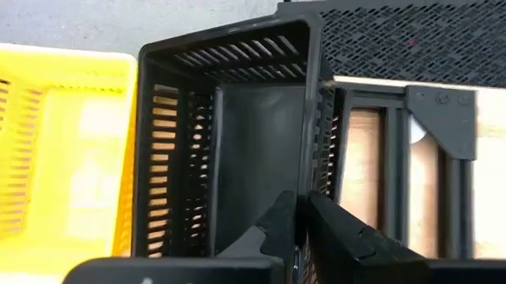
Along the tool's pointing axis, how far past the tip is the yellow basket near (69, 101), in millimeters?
138 mm
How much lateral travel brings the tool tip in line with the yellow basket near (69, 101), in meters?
left 0.184 m
